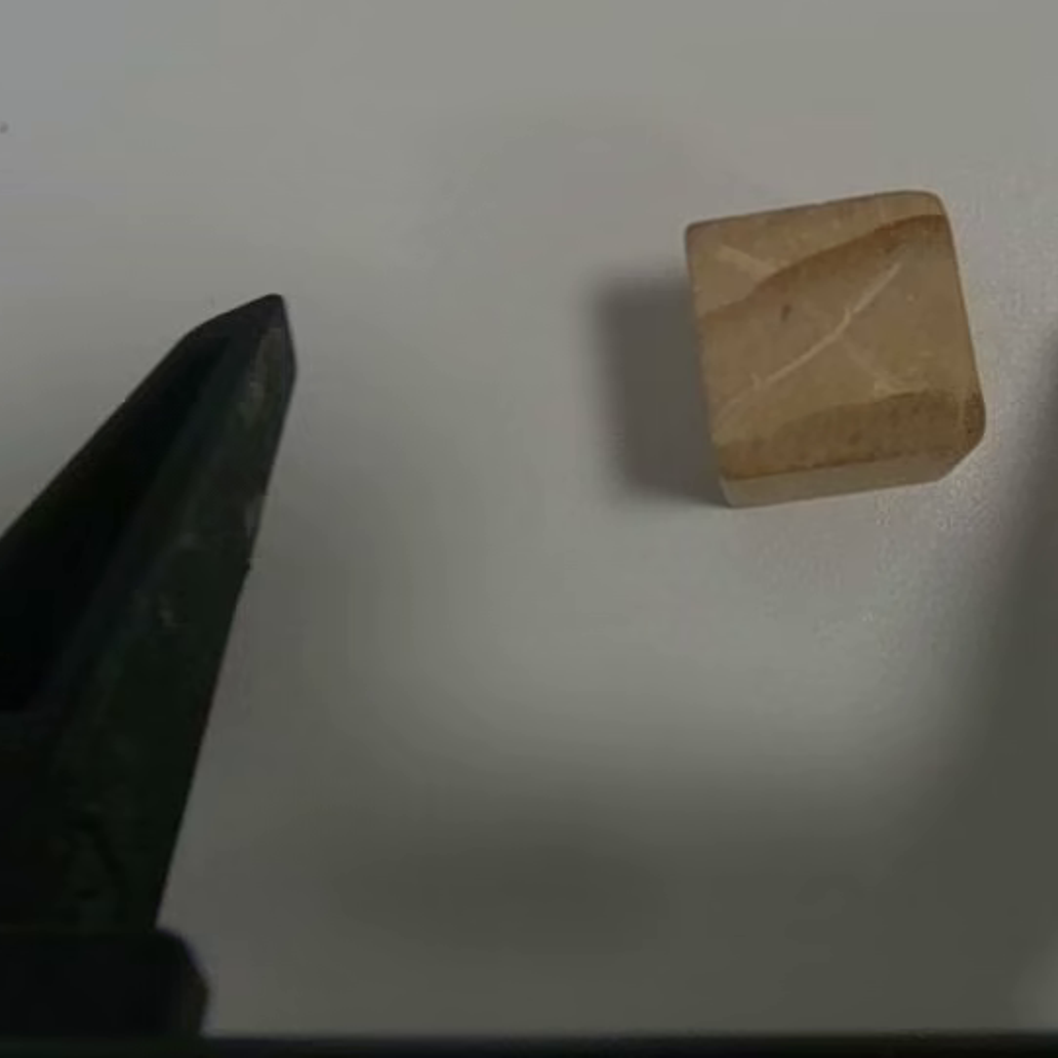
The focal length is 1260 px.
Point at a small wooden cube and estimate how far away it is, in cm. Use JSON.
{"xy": [832, 348], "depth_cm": 11.6}
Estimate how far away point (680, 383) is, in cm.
14.4
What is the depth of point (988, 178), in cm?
14.5
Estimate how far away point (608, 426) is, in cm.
14.5
